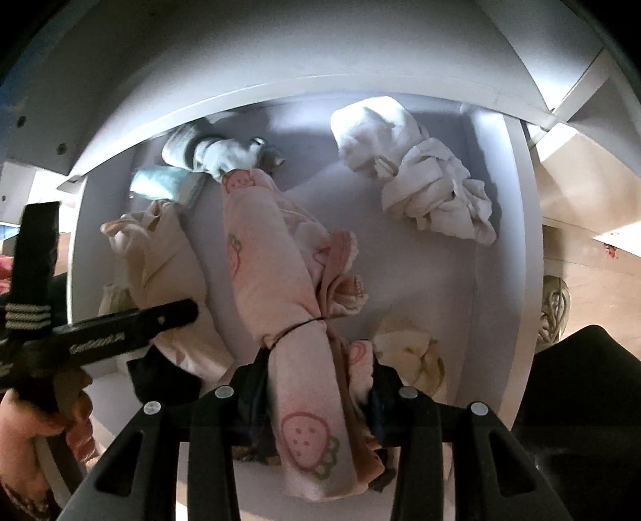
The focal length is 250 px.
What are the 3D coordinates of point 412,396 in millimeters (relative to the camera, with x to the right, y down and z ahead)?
(34, 41, 75)

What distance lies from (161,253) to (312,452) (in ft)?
0.90

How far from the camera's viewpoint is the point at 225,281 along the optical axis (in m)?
0.26

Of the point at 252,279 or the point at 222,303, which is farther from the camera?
the point at 222,303

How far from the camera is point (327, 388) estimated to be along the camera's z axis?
7.8 centimetres

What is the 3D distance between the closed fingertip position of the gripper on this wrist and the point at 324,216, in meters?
0.14

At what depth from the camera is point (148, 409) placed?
0.06 m

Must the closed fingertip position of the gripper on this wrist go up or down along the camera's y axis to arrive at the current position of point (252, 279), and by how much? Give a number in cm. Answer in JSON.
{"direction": "up", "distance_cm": 3.6}

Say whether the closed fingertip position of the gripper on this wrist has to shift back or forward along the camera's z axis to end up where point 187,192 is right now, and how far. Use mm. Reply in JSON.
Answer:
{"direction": "forward", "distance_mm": 133}

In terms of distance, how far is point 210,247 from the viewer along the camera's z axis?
266 millimetres

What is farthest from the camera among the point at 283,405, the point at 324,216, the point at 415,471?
the point at 324,216

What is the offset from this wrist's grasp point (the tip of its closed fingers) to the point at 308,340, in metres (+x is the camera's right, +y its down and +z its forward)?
(-0.004, -0.014, -0.042)

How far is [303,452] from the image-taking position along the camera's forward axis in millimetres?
68

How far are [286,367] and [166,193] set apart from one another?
29.4cm

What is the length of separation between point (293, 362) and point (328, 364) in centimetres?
1.2

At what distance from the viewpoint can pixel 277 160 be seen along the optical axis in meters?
0.23

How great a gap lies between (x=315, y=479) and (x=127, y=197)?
1.489ft

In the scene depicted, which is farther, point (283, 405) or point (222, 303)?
point (222, 303)

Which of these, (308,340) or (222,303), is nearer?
(308,340)

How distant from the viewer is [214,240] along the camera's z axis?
0.870 ft

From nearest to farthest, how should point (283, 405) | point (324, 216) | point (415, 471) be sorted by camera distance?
1. point (415, 471)
2. point (283, 405)
3. point (324, 216)

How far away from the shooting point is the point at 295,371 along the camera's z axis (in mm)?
81

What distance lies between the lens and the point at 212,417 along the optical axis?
0.06 metres

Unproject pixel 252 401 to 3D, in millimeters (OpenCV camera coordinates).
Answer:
(-22, 41, 74)

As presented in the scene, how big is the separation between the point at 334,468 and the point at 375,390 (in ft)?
0.11

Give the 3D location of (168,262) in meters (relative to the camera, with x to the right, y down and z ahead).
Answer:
(-0.175, -0.019, 0.253)

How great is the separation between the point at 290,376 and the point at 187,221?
26.8cm
